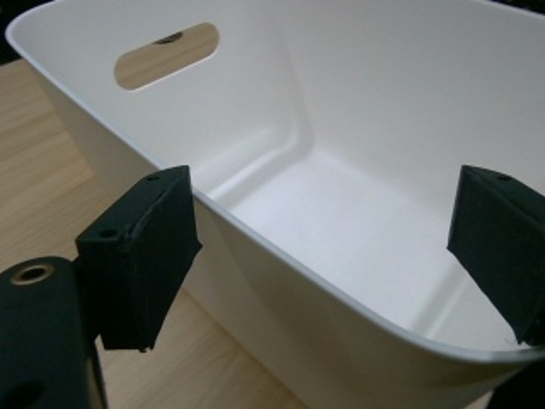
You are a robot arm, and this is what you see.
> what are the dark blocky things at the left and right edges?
the gripper's fingers
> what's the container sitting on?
a light wood-look surface
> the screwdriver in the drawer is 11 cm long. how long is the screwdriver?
11 cm
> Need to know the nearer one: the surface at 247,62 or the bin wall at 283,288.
bin wall at 283,288
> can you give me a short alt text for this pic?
a robot gripper's black fingers reach over the rim of an empty white plastic bin.
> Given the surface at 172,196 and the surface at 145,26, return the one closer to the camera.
surface at 172,196
